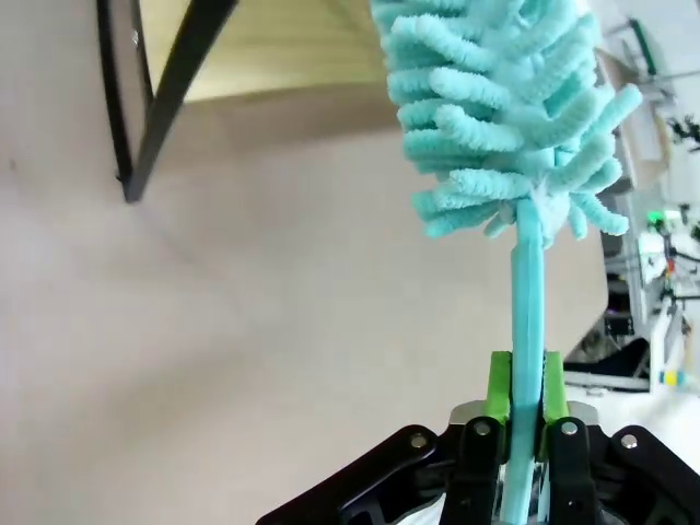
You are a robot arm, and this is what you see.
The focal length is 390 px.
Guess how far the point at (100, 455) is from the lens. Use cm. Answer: 20.7 centimeters
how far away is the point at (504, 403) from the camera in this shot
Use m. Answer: 0.115 meters
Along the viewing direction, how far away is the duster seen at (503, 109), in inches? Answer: 4.6 inches
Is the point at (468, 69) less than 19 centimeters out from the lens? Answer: Yes
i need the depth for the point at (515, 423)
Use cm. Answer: 11.6 centimeters
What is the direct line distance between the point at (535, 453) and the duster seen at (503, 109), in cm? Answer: 11.4 centimeters
